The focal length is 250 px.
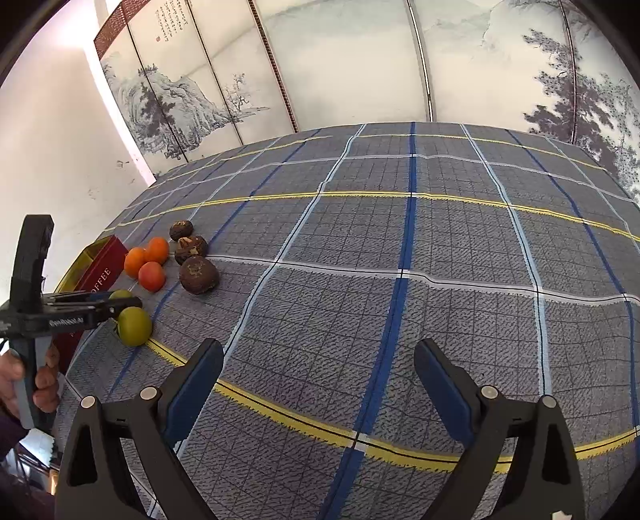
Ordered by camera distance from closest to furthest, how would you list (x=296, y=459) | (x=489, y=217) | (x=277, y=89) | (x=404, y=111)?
(x=296, y=459)
(x=489, y=217)
(x=404, y=111)
(x=277, y=89)

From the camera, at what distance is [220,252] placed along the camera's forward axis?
0.800 feet

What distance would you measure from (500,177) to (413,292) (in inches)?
8.36

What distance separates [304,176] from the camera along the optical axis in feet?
1.05

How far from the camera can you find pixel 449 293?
144 millimetres

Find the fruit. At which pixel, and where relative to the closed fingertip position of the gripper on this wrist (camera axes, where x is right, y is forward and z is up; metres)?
(199, 275), offset (-0.104, 0.066, 0.033)

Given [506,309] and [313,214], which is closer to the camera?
[506,309]

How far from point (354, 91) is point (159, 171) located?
159.6 cm

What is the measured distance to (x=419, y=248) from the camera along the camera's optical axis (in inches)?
6.98

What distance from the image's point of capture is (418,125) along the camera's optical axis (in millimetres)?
394

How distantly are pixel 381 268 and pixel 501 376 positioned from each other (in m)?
0.11

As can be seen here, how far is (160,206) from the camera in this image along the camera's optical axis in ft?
1.48

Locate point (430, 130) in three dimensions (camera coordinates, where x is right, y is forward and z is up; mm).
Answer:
(205, 364, 260)

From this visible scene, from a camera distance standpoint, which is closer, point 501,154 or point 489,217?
point 489,217

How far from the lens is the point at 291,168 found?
1.163 feet

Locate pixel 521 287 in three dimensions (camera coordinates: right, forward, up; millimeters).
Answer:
(139, 126, -11)

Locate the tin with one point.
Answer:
(98, 276)

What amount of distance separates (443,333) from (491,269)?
0.07m

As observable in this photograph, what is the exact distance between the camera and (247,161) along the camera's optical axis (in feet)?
1.50
